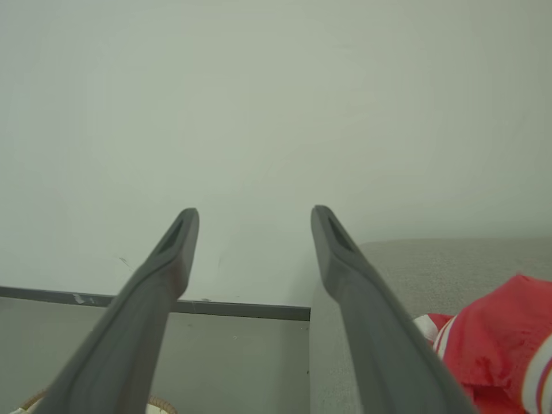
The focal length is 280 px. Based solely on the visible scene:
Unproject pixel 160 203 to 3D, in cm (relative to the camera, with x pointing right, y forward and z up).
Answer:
(-23.7, 55.9, 0.6)

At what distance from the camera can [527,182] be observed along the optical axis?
1.522ft

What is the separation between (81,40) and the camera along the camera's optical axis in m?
0.40

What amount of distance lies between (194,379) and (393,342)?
641mm

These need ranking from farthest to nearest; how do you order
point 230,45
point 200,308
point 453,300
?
point 200,308 > point 230,45 > point 453,300

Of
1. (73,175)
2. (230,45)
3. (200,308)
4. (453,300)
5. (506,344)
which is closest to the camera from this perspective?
(506,344)

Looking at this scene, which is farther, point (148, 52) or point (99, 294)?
point (99, 294)

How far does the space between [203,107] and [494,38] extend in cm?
39.4

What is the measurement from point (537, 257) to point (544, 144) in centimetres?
17.7

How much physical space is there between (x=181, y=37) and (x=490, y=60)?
410mm

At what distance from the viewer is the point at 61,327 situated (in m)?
0.68

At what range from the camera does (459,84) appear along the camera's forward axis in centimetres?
40.1

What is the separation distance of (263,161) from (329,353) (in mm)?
302

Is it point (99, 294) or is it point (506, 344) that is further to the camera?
point (99, 294)

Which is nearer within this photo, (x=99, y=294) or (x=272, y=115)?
(x=272, y=115)

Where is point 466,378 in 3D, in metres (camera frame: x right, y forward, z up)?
(0.111, 0.177, -0.100)

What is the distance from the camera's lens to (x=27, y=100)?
18.16 inches

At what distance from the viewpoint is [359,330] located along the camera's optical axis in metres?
0.07

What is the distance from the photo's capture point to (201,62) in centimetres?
41.2

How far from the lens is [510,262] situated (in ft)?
1.16

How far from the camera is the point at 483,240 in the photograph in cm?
42.5

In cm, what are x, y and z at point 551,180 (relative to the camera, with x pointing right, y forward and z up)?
(40.4, 45.8, 3.9)

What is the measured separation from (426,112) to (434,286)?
242 millimetres
